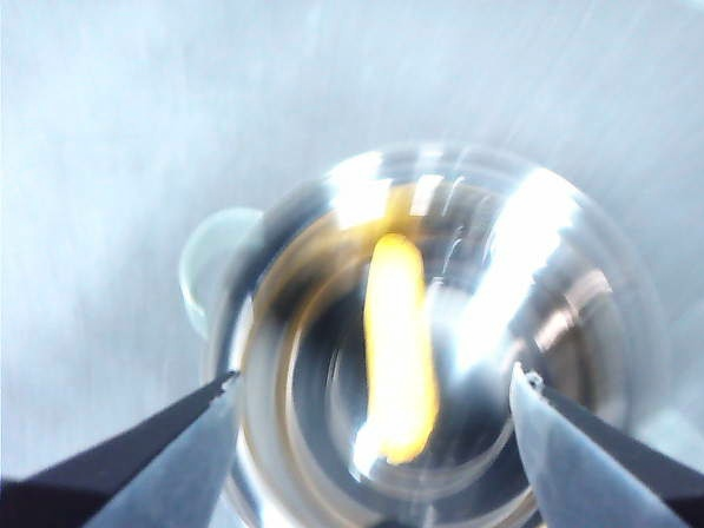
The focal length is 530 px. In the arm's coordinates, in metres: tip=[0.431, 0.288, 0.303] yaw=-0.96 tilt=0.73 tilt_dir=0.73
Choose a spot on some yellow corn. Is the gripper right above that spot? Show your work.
Yellow corn: pixel (399, 349)
Going straight down, the gripper lands at: (417, 440)
Offset right in the picture ≈ -0.010 m
Offset up in the picture ≈ 0.052 m
Picture right, in the arm's axes = (cos(yaw), sin(yaw)) = (cos(-0.96), sin(-0.96)) = (0.574, -0.819)
Picture up, in the arm's axes = (-sin(yaw), cos(yaw)) = (0.819, 0.574)
Move = offset right × picture right + offset up × picture up = -0.010 × (0.574, -0.819) + 0.052 × (0.819, 0.574) = (0.037, 0.038) m
Goal = tip + move = (0.431, 0.288) + (0.037, 0.038) = (0.468, 0.326) m
Length of the move = √(0.037² + 0.038²) = 0.053 m
Lined up (within 0.02 m)? 0.053 ≥ 0.02, so no
